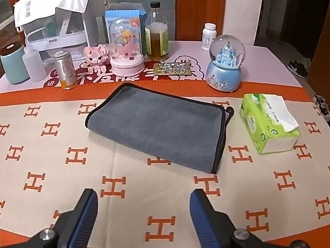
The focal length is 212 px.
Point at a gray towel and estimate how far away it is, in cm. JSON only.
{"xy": [160, 131], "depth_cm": 45.4}
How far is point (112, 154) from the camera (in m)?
0.43
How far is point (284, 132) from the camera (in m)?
0.36
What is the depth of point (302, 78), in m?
1.86
